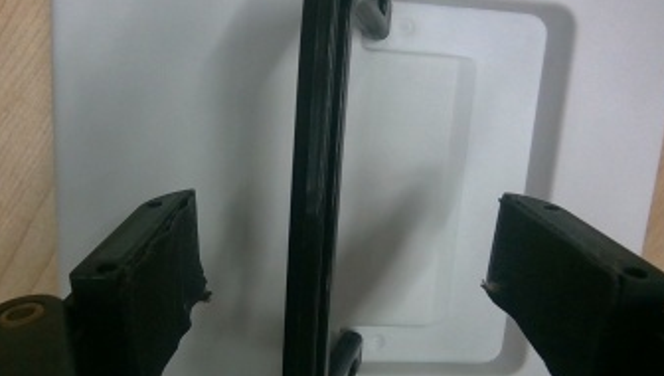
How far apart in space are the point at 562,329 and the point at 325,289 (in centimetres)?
4.4

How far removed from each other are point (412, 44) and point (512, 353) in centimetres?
10.8

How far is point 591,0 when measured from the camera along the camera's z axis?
0.468ft

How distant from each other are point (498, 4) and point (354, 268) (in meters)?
0.09

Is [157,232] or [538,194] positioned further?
[538,194]

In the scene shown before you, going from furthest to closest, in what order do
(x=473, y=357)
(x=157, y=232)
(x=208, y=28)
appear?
(x=473, y=357)
(x=208, y=28)
(x=157, y=232)

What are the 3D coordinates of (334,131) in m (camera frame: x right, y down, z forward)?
(0.000, -0.011, 0.083)

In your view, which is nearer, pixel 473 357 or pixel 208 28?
pixel 208 28

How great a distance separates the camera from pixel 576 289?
76 millimetres

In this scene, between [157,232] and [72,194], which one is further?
[72,194]

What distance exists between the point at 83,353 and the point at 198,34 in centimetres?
9.5

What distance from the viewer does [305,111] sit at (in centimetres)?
8.0

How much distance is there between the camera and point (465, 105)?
5.58 inches

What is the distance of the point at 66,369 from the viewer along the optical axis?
0.170 feet

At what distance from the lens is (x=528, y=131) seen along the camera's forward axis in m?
0.15

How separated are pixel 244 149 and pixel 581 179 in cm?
11.1

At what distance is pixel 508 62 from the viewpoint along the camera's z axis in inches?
5.61

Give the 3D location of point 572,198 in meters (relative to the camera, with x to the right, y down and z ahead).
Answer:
(0.079, 0.004, 0.147)

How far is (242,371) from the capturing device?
0.462 feet

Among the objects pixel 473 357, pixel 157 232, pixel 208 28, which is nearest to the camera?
pixel 157 232

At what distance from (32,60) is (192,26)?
58 mm

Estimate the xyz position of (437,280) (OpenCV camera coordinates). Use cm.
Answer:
(3.5, 3.1, 14.3)

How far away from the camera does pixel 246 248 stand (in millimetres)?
136
